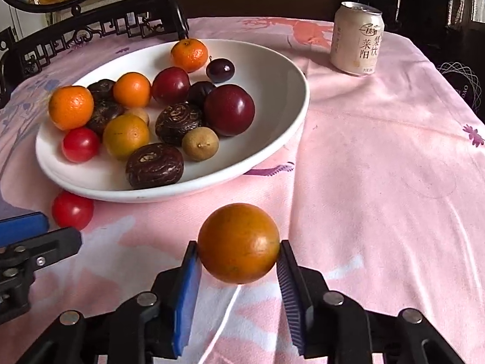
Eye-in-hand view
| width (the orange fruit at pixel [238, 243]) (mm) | 35 |
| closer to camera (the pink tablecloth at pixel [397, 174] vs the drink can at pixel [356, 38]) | pink tablecloth |
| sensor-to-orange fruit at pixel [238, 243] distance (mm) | 104 |
